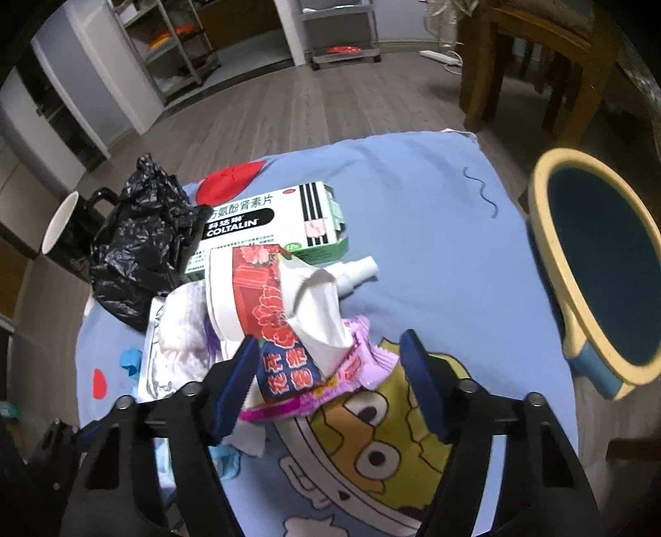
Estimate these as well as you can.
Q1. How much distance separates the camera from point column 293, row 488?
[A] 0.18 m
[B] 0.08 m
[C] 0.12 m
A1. C

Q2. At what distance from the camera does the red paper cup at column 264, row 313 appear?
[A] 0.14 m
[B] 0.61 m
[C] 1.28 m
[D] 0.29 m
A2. A

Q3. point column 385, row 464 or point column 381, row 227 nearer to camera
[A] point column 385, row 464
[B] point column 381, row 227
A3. A

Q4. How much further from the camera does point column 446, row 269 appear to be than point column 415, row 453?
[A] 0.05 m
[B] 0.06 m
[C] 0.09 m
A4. A

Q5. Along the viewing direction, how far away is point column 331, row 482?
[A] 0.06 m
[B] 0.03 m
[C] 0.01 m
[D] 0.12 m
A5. D

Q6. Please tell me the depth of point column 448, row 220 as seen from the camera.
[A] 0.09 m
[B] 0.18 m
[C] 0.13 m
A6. B

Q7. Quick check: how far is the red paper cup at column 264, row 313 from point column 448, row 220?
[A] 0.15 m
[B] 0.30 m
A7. A

